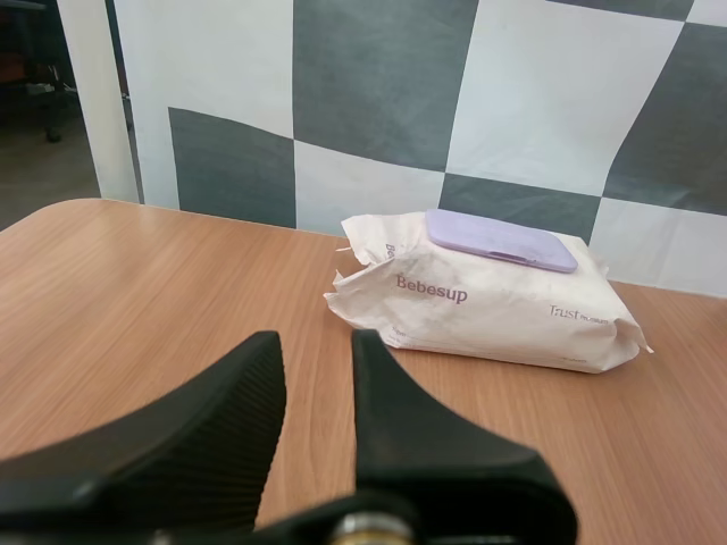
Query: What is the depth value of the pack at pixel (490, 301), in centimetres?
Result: I'd estimate 29.4 cm.
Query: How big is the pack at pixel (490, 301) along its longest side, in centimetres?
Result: Somewhere around 18.1 cm.
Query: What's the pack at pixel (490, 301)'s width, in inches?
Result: Around 4.1 in across.
